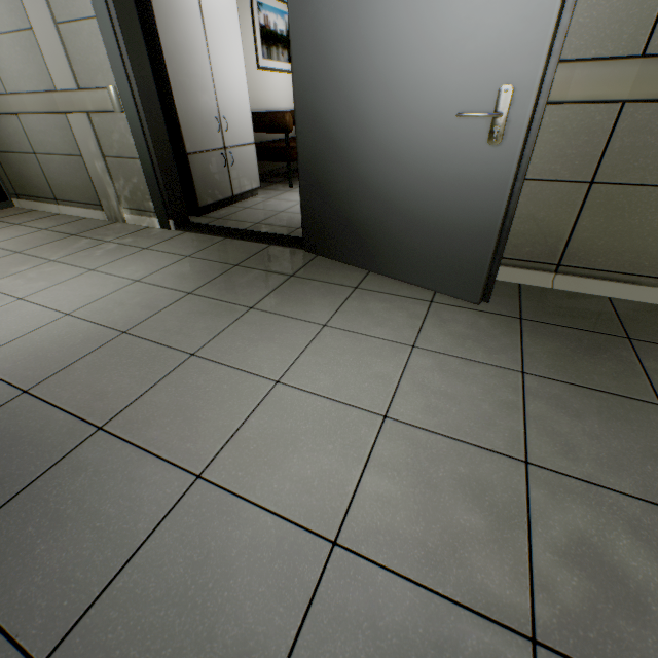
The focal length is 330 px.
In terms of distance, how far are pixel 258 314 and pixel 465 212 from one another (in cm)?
129

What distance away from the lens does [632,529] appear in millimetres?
947

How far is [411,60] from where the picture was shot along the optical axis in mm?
1615

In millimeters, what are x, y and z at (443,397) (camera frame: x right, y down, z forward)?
(484, 288, 1388)

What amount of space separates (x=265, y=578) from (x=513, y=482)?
810mm

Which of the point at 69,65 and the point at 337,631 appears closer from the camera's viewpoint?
the point at 337,631

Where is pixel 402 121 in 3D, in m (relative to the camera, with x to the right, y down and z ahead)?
(0.40, -1.11, 1.77)

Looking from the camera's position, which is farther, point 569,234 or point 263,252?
point 263,252

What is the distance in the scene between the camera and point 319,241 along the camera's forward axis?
2.56 metres

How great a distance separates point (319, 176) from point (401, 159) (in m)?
0.65

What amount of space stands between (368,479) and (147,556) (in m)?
0.67

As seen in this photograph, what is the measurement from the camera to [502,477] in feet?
3.57

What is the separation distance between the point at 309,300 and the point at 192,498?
1.31 m

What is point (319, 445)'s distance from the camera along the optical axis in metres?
1.20

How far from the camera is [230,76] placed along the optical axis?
12.1 ft

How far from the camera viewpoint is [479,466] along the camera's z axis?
44.2 inches

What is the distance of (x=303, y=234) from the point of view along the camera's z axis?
265 cm

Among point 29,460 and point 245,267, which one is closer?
point 29,460

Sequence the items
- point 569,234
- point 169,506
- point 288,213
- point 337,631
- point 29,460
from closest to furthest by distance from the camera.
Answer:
point 337,631 < point 169,506 < point 29,460 < point 569,234 < point 288,213

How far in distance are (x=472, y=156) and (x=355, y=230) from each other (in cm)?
87

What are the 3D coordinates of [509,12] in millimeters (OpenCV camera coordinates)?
(724, -1268, 1319)

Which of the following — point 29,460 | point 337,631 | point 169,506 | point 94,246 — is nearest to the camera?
point 337,631

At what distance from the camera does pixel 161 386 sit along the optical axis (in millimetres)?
1477
